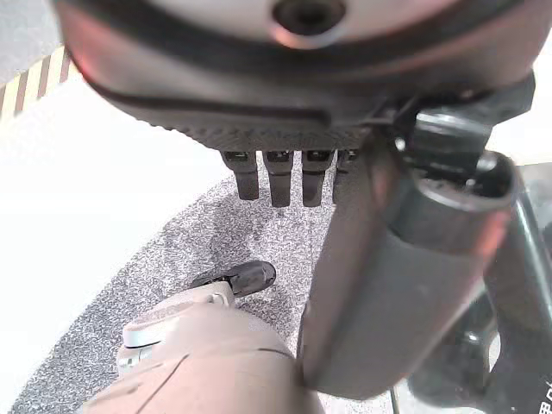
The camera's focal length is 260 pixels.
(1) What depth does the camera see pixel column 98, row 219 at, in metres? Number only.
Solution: 0.518
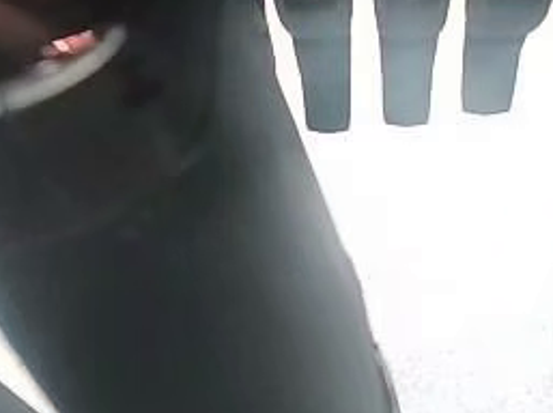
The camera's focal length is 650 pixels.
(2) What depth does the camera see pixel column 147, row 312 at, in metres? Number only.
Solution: 0.064
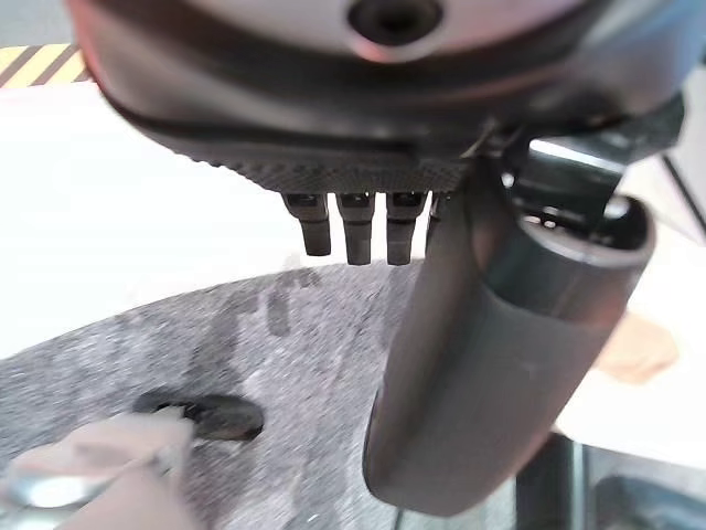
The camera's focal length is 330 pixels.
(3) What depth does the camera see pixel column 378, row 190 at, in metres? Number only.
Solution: 0.083
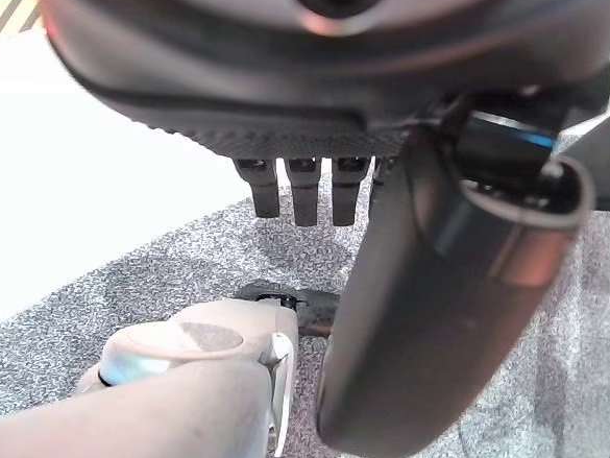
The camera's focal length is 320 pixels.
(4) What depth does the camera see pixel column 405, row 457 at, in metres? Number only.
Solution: 0.084
